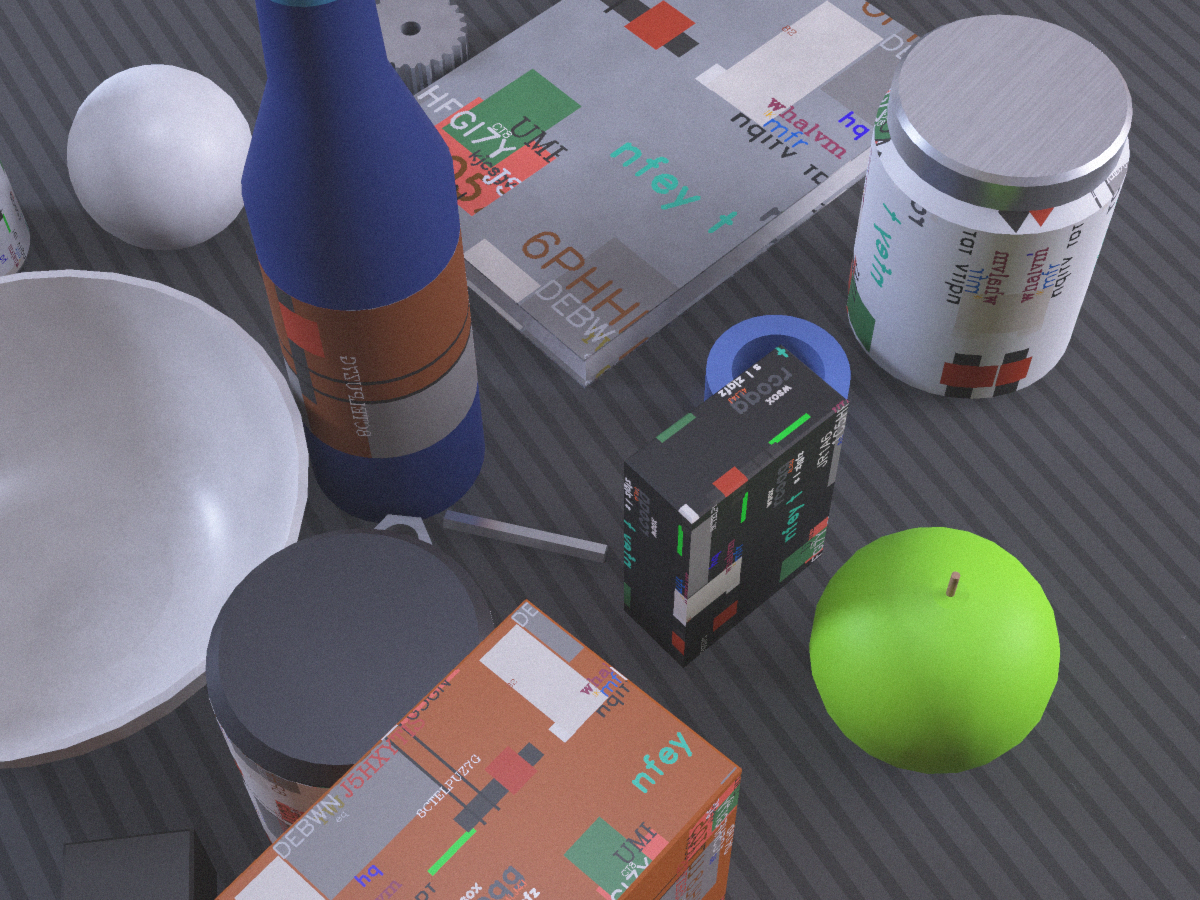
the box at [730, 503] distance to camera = 51 cm
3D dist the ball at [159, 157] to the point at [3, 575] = 15 cm
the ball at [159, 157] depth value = 62 cm
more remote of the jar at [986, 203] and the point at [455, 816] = the jar at [986, 203]
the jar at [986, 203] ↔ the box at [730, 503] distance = 13 cm
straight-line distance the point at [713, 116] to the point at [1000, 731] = 28 cm
